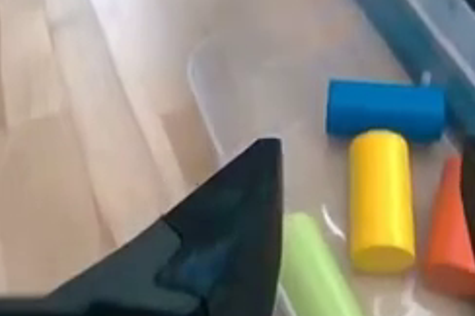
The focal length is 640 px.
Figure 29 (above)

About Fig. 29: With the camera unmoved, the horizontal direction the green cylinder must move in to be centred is left.
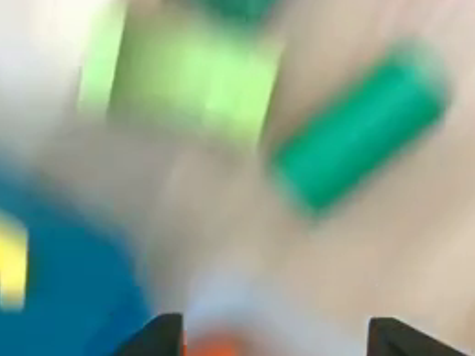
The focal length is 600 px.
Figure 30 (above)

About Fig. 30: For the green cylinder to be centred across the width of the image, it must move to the left.
